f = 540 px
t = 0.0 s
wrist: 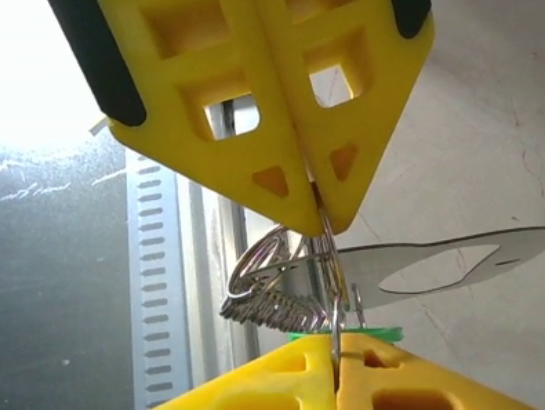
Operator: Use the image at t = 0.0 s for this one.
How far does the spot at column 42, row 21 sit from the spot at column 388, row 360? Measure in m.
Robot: approximately 0.485 meters
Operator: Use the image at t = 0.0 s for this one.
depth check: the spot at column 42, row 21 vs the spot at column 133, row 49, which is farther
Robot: the spot at column 42, row 21
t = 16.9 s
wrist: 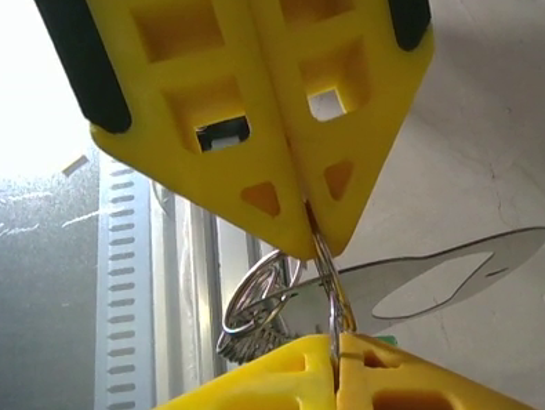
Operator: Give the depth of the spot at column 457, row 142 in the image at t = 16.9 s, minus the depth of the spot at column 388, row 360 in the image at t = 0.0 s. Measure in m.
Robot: 0.296 meters
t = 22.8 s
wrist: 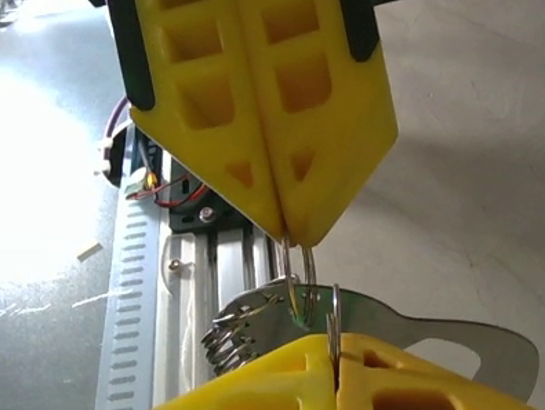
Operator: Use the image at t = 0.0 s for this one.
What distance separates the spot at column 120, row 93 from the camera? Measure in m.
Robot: approximately 0.083 meters
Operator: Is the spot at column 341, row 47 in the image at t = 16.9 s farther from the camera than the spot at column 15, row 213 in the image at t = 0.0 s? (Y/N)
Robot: N
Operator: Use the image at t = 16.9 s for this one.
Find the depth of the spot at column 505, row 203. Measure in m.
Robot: approximately 0.358 meters
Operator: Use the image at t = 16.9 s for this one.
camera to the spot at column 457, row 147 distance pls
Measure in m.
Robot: approximately 0.377 meters
